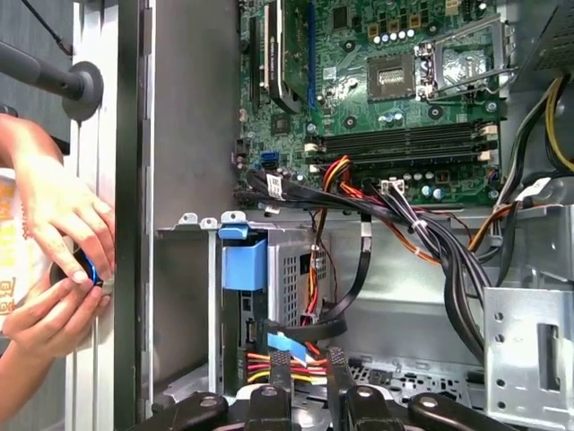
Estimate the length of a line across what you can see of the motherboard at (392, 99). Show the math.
Real size ≈ 24.7 cm
Edges: (241, 94), (501, 104)
Size in the image = √((501 − 241)² + (104 − 94)²) = 260 px
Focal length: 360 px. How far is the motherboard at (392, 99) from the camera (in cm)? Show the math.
Distance from the camera = focal length × real size ÷ size in the image = 360 × 24.7 ÷ 260 = 34.2 cm
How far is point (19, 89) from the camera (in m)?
1.857
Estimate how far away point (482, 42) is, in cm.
29.4
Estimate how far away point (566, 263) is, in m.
0.158
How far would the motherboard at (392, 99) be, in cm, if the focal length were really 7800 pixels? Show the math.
Distance from the camera = focal length × real size ÷ size in the image = 7800 × 24.7 ÷ 260 = 741.0 cm
